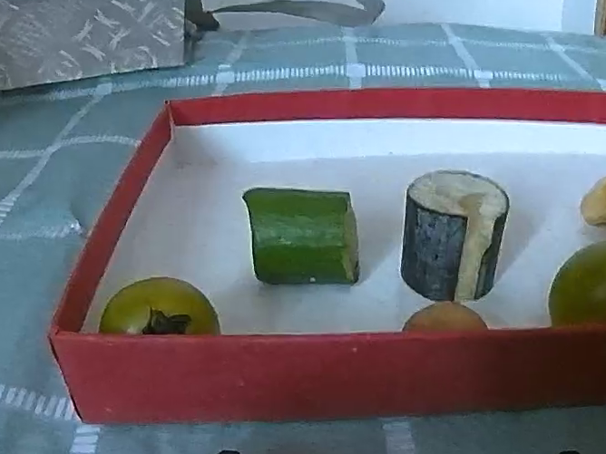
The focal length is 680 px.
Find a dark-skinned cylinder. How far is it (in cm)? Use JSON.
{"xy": [456, 236], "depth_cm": 22.0}
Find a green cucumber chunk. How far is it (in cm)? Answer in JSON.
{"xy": [303, 236], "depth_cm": 22.1}
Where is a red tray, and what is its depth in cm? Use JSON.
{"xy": [499, 374], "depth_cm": 18.5}
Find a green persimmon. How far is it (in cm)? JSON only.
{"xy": [160, 309], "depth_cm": 17.4}
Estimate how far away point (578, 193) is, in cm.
31.1
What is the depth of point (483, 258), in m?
0.229
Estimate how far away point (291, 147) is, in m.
0.330
